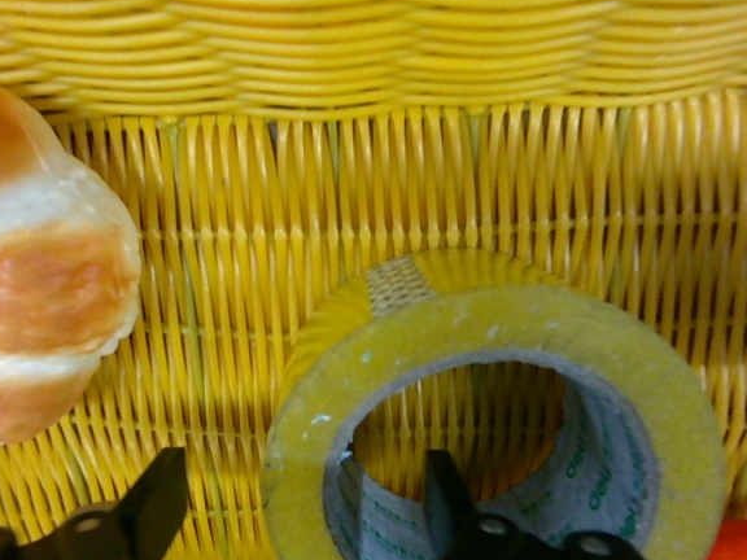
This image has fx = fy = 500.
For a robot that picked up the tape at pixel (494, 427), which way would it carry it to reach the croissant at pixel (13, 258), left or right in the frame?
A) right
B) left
B
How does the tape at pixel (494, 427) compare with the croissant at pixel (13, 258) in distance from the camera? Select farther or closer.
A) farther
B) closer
A
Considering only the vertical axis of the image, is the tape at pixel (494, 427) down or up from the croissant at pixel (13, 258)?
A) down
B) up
A
